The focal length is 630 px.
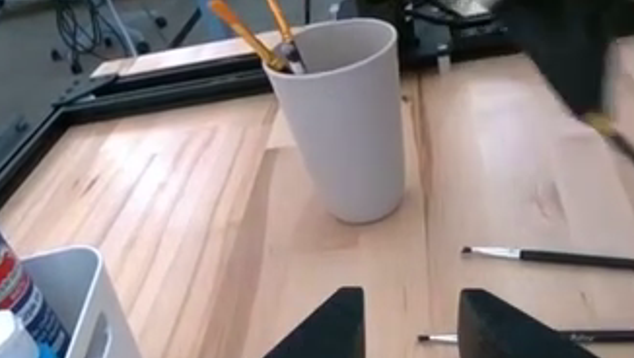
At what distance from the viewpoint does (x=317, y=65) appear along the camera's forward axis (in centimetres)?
42.7

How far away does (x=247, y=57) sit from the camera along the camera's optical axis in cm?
71.0

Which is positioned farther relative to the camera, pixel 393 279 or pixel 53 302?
pixel 393 279

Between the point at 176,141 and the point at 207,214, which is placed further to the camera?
the point at 176,141

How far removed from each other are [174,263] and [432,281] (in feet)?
0.622

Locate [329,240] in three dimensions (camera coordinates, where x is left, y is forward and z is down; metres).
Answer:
(-0.009, 0.435, 0.043)

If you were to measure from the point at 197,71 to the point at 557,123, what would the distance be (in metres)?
0.402

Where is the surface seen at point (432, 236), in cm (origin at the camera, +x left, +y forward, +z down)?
(-7.7, 41.2, 3.8)

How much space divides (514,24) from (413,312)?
0.167 m

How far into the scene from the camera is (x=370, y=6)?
23.88 inches

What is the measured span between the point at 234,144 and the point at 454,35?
241 millimetres

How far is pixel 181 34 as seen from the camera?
3518mm

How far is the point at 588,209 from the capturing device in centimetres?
39.8

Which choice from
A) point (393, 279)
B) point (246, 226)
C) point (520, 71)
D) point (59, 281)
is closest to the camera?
point (59, 281)

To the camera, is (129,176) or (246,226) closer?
(246,226)

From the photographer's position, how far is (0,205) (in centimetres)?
59.0

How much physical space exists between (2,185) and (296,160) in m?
0.284

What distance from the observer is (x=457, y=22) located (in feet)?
2.097

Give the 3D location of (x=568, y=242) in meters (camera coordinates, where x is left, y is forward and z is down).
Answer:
(-0.155, 0.377, 0.039)

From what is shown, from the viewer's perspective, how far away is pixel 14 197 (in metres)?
0.601

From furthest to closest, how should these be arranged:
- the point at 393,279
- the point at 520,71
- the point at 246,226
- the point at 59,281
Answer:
the point at 520,71 → the point at 246,226 → the point at 393,279 → the point at 59,281

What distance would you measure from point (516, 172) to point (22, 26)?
4544 millimetres

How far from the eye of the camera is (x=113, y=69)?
2.704 feet
